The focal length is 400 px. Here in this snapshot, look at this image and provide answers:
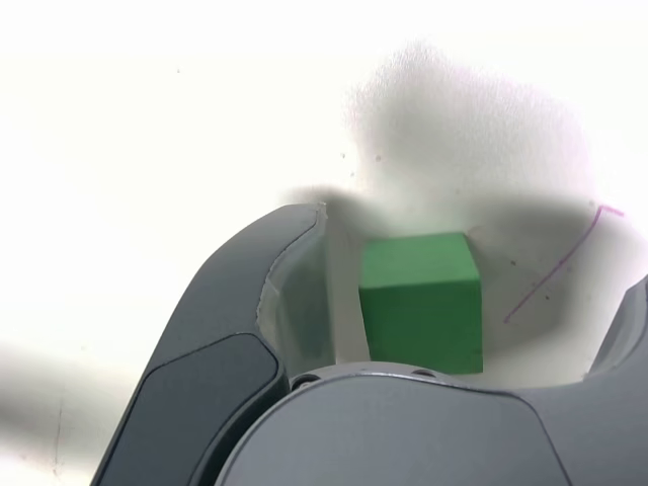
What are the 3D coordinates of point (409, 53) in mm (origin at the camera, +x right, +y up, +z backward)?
(31, 67, -138)

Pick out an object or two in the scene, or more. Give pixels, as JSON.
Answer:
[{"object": "green cube", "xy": [421, 304]}]

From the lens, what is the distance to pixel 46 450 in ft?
0.92

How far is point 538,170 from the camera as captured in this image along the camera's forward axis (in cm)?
14.7

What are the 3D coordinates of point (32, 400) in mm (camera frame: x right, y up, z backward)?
(-190, -104, -258)

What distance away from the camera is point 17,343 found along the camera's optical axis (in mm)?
237

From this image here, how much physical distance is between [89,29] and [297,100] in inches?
3.38

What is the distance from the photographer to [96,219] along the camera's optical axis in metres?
0.19

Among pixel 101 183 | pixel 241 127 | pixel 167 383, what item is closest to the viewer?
pixel 167 383

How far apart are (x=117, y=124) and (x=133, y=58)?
0.093 feet

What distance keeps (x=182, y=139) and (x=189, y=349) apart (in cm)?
11.7

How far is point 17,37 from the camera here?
15.9 cm

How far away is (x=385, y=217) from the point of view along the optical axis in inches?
6.48

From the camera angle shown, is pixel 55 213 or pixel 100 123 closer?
pixel 100 123

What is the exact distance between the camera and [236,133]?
0.16m

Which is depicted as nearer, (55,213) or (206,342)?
(206,342)

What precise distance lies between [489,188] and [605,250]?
53mm

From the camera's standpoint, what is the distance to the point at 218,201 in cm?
17.5
